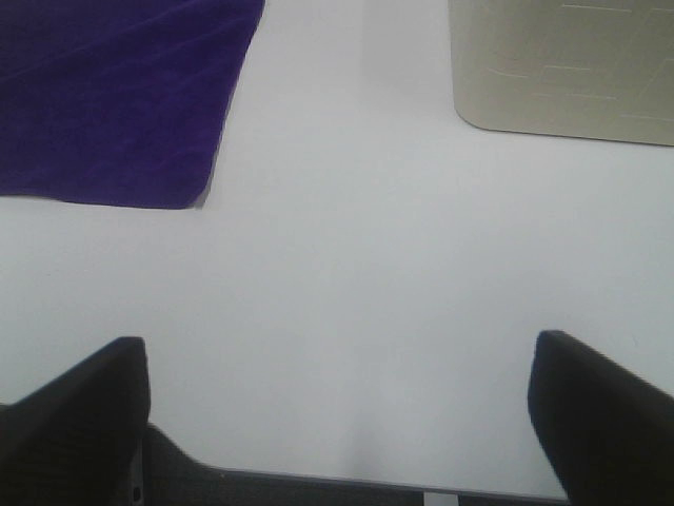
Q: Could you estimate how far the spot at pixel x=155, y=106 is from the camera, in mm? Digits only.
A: 474
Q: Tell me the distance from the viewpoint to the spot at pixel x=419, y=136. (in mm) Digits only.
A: 469
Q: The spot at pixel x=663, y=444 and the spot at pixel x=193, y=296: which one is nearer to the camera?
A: spot at pixel x=663, y=444
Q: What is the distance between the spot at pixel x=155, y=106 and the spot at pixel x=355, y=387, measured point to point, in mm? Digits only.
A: 305
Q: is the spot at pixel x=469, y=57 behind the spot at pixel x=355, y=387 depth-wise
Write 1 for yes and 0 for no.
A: 1
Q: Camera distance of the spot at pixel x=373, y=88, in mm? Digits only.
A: 501
